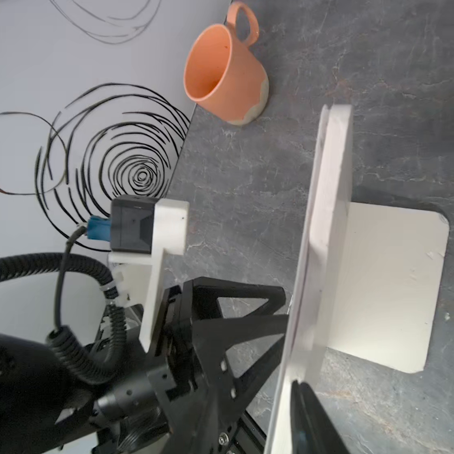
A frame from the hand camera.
**Find the distance between the orange mug at [224, 78] and the camera. In cm, please. A rough figure will do. Return JSON.**
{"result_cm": 33}

**Quick check: width of the orange mug at [224, 78]? In cm, please. A rough figure will do. Return JSON.**
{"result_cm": 10}

